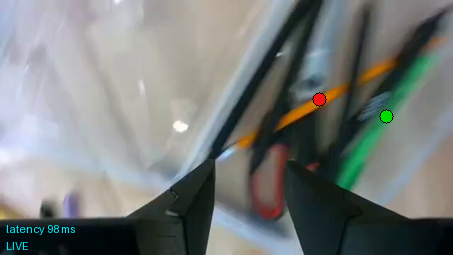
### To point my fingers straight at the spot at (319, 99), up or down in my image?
Up.

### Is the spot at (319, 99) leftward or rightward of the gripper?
Right.

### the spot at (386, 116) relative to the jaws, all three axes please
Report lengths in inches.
4.4 inches to the right / 0.2 inches up / 2.8 inches forward.

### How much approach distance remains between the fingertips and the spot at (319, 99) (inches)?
2.9 inches.

